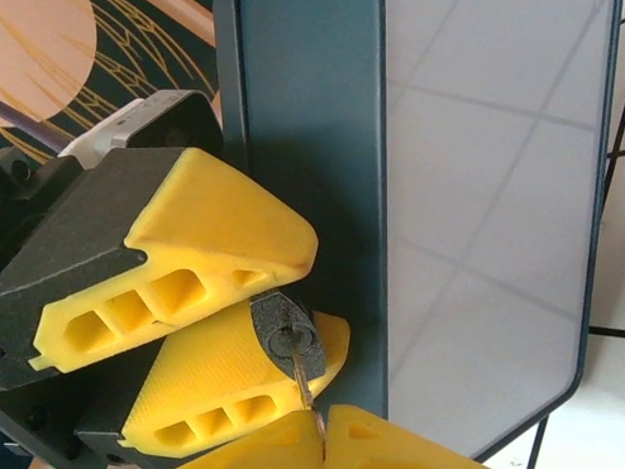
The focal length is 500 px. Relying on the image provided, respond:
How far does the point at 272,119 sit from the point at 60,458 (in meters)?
0.111

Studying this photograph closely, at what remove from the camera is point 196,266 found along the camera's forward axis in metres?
0.100

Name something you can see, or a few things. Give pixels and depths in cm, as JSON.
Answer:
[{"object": "padlock", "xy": [290, 338], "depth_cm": 11.7}, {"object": "key", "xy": [306, 387], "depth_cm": 11.8}]

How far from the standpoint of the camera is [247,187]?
117 millimetres

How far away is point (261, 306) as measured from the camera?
0.112m

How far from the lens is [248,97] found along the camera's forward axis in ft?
0.514

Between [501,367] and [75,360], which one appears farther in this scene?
[501,367]

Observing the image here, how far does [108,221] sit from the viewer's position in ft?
0.347

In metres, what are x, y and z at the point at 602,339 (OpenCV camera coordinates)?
(0.135, 0.049, 0.228)

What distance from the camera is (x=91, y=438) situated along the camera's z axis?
0.130 m

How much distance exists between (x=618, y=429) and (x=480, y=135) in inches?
5.94

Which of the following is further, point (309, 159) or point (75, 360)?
point (309, 159)

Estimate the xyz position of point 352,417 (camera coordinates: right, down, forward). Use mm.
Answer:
(7, 31, 84)

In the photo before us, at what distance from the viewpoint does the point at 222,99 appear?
6.47 inches

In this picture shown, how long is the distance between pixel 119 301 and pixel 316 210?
57 millimetres

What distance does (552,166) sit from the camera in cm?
16.4

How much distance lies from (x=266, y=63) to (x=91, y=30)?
65.2 cm
